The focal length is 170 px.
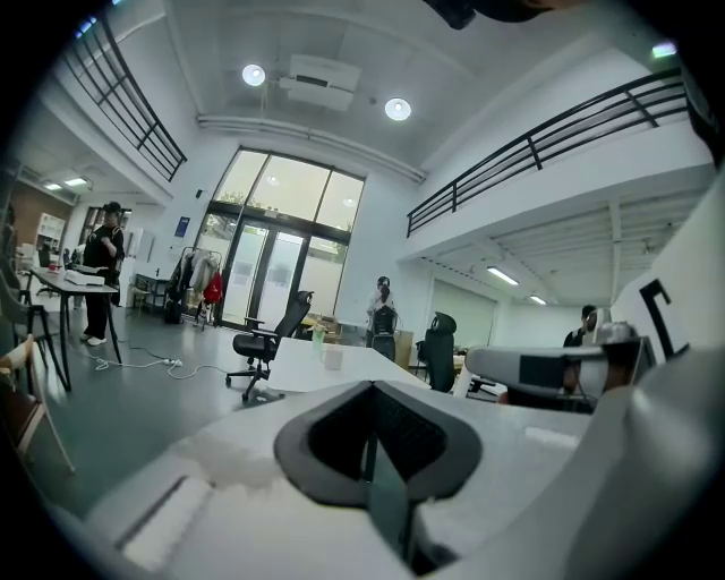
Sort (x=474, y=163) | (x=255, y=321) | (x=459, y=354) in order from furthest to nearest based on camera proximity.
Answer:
(x=459, y=354) > (x=474, y=163) > (x=255, y=321)

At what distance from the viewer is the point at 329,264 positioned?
3741 millimetres

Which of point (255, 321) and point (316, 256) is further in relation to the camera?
point (316, 256)

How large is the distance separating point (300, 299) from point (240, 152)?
14.645 feet

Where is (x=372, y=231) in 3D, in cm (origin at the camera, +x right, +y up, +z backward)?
(14.5, 137.7, -374.2)

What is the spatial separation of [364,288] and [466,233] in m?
2.22

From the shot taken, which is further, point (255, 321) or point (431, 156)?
point (431, 156)

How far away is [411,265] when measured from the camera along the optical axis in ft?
13.02

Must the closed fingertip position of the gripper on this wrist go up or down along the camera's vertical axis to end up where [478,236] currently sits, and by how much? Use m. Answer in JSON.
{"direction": "up", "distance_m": 0.875}

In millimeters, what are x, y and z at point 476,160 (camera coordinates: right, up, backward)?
(1882, 2254, -2177)

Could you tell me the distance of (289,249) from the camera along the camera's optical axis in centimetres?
347.3

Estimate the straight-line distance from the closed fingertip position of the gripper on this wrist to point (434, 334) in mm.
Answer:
1187

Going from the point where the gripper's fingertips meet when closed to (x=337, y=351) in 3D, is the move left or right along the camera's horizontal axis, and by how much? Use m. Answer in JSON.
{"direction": "left", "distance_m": 0.138}

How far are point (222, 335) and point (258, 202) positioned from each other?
9.560 feet

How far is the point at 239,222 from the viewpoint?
307.9 centimetres

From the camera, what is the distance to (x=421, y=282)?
4048 millimetres

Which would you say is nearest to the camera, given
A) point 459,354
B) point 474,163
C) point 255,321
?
point 255,321

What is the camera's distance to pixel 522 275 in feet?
10.21

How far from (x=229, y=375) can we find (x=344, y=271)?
108.48 inches

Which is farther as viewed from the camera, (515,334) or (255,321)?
(515,334)

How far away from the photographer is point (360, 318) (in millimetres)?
3631

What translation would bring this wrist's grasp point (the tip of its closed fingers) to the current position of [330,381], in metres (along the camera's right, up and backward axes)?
(-0.148, -0.299, -0.515)

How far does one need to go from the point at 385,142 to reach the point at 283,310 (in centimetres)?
446.5

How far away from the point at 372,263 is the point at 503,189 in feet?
8.95

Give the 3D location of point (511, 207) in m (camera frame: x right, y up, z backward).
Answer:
(1.749, 1.018, -1.561)

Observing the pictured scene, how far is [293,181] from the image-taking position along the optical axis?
136.21 inches

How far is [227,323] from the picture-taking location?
302.0cm
